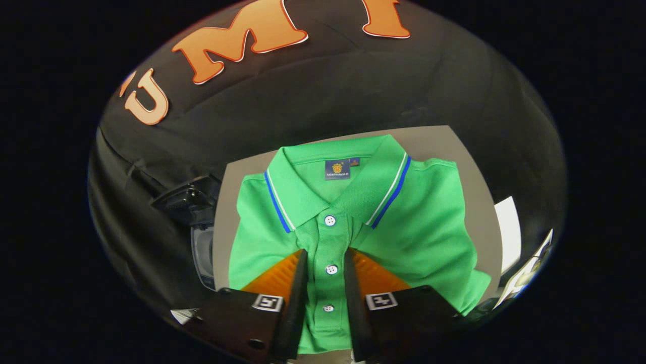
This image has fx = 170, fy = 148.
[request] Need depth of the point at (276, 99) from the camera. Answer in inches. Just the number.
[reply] 18.5
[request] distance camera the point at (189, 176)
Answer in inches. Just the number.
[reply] 30.7
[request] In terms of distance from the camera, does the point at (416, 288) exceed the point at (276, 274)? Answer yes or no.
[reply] no
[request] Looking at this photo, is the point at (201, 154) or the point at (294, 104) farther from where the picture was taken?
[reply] point at (201, 154)
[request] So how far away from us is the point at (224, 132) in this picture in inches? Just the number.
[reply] 21.8
